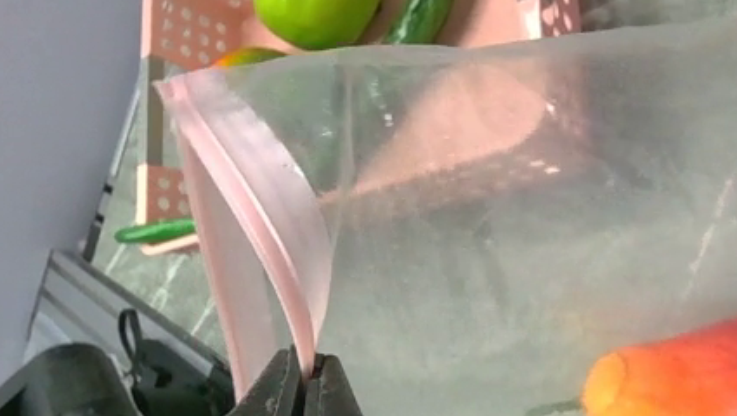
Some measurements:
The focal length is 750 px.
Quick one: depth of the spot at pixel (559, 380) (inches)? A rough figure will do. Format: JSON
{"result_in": 10}
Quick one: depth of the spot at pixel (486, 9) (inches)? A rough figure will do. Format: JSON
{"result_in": 18}
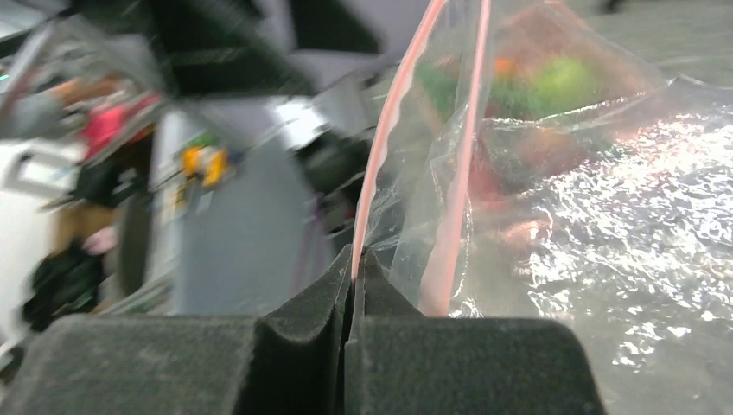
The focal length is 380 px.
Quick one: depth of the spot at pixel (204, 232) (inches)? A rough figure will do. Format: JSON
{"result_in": 31}
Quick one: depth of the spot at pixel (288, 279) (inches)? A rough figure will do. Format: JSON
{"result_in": 24}
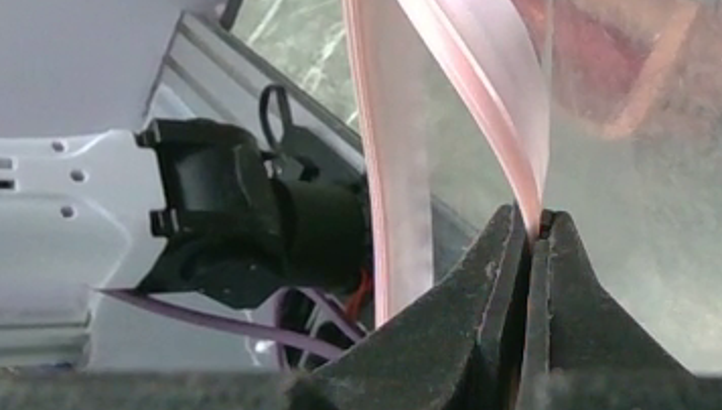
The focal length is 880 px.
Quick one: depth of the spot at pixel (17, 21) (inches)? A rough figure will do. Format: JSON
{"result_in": 28}
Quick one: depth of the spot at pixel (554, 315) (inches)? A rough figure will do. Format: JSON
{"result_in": 4}
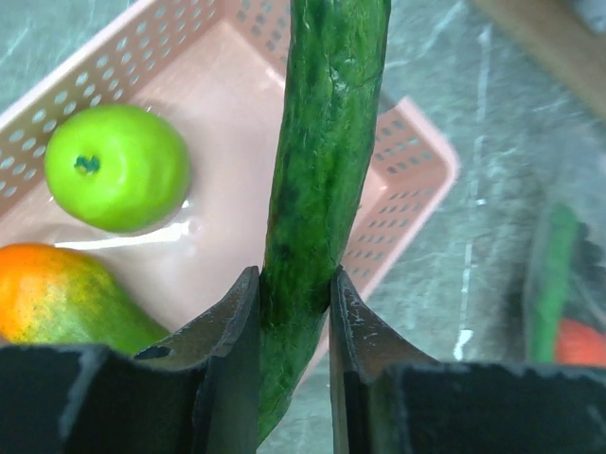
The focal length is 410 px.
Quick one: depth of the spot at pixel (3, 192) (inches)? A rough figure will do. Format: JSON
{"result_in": 10}
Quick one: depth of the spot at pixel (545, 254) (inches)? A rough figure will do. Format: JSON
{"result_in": 13}
